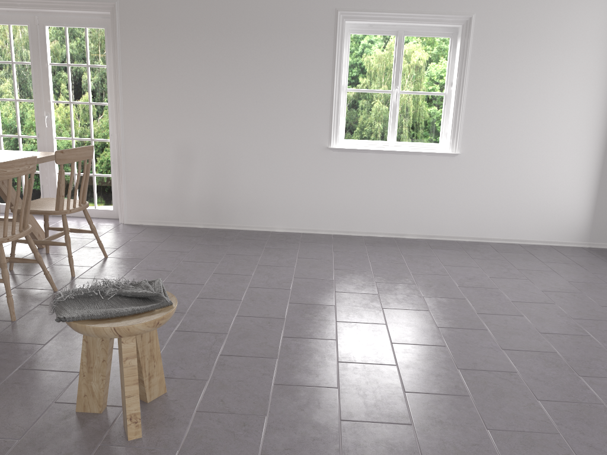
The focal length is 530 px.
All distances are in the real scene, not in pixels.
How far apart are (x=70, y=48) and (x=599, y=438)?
5274 mm

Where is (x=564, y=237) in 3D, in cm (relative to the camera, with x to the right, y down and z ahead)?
(255, 10, 514)

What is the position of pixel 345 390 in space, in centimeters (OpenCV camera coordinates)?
(20, 75, 243)

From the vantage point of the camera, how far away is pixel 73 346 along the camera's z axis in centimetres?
272

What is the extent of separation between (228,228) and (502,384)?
330 cm

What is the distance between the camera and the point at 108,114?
17.3 feet

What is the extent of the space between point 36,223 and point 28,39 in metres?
2.00

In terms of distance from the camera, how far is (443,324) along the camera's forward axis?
3197mm

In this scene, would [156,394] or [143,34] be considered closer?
[156,394]

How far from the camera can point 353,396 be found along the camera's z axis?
238cm

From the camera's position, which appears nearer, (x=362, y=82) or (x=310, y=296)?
(x=310, y=296)

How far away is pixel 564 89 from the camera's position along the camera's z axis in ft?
15.8

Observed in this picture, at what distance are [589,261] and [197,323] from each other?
11.6ft

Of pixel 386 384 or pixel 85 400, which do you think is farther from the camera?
pixel 386 384

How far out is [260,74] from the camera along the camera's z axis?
4.90 meters

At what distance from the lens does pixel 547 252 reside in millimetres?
4910

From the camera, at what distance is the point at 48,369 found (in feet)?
8.19

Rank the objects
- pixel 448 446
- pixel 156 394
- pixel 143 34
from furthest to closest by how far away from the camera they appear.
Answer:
pixel 143 34 > pixel 156 394 > pixel 448 446

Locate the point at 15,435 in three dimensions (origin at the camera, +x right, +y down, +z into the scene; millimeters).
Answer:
(-1103, 797, 2011)

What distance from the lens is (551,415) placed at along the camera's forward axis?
230 centimetres

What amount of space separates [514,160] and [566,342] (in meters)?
2.41

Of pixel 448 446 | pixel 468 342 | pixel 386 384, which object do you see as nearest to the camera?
pixel 448 446

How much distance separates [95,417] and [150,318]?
539mm
